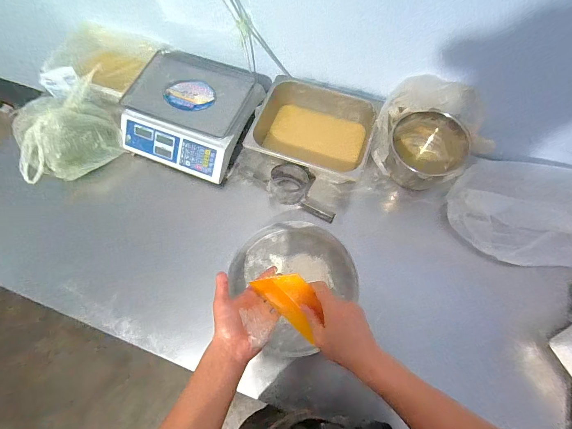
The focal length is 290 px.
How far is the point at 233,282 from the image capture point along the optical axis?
70.1 centimetres

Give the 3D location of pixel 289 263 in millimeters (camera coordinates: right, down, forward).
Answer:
(9, 124, 734)

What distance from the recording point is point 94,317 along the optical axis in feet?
2.338

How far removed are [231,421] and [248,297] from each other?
639 mm

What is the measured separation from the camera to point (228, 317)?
0.456m

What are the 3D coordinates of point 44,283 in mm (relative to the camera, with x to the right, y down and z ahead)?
(-640, 183, 773)

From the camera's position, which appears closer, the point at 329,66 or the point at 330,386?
the point at 330,386

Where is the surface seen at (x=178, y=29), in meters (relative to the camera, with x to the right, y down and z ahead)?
(-0.367, -0.631, 0.985)

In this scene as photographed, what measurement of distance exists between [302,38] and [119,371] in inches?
64.95

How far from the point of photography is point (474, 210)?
73.5 centimetres

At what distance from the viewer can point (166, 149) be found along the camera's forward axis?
2.695 feet

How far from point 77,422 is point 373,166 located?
1733mm

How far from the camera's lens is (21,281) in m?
0.775

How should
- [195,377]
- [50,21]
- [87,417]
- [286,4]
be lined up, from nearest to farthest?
1. [195,377]
2. [286,4]
3. [87,417]
4. [50,21]

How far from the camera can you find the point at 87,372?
1442 mm

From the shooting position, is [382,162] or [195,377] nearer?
[195,377]

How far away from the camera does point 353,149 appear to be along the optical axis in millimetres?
845

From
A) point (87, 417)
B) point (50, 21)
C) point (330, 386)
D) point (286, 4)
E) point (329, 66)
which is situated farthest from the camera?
point (50, 21)

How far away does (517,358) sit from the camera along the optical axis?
0.677 m

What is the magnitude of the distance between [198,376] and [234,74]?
799 millimetres

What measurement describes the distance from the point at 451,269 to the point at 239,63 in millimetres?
931

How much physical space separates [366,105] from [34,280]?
3.327 feet

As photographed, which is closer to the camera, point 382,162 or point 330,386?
point 330,386
